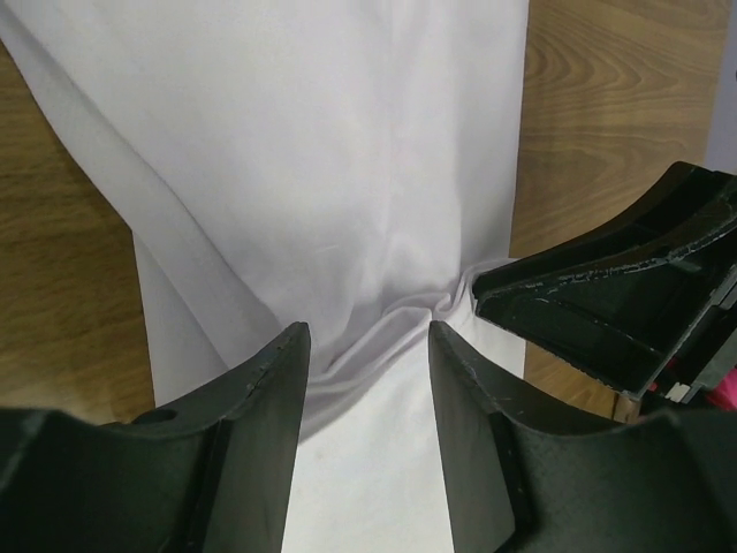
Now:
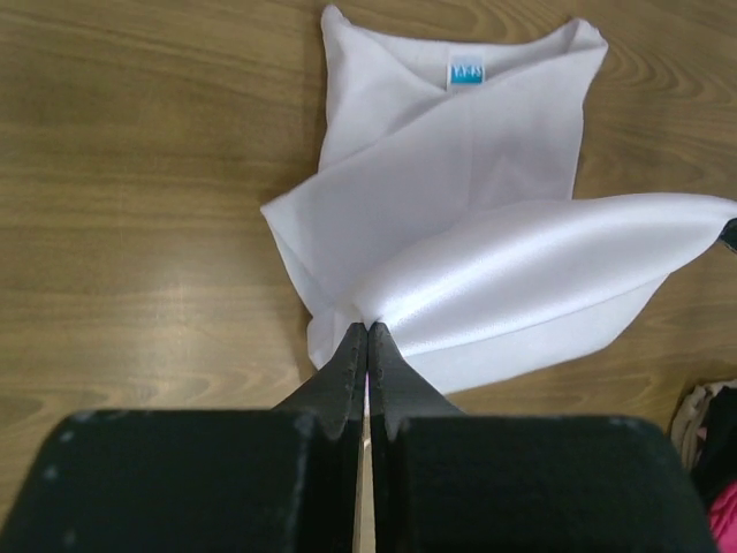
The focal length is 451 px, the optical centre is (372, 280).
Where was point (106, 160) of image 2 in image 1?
out of view
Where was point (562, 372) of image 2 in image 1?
hidden
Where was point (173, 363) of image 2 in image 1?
out of view
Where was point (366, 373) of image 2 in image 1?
on the gripper
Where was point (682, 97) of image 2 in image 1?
[575, 83]
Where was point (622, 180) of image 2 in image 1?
[532, 197]
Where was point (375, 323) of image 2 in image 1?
moved
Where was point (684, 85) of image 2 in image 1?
[575, 69]
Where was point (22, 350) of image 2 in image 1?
out of view
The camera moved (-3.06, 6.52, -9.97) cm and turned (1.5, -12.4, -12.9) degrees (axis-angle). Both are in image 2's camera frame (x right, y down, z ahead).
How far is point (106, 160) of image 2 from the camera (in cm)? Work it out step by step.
Same point in image 1: out of view, so can't triangulate
Estimated depth ≈ 19.9 cm
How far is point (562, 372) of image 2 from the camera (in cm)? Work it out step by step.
Same point in image 1: hidden, so can't triangulate
Estimated depth ≈ 39.6 cm
